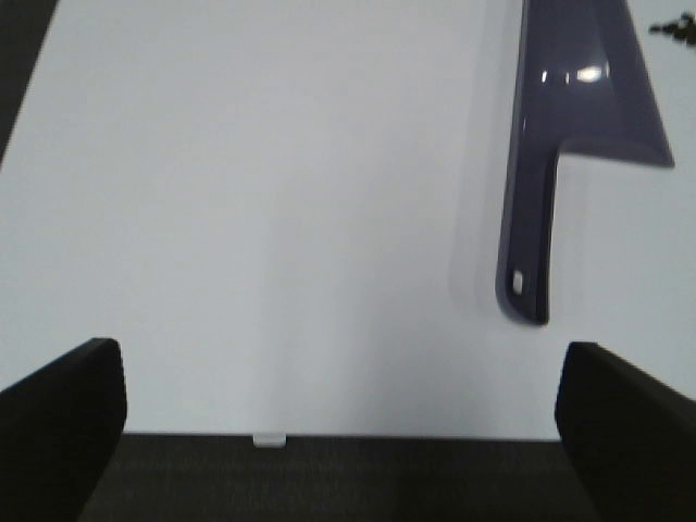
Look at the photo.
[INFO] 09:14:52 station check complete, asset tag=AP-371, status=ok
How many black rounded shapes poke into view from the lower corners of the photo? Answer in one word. Two
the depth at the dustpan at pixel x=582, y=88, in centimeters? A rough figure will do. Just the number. 41
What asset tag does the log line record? The log line records the asset tag AP-371.
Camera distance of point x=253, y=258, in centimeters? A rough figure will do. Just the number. 37
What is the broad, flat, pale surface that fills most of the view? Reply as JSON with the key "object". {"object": "tabletop"}
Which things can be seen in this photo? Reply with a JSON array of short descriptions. ["white tabletop", "shiny dark flat object with a long handle", "black gripper fingers", "small dark jagged item"]
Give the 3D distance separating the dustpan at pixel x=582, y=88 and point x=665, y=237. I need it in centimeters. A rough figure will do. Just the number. 13
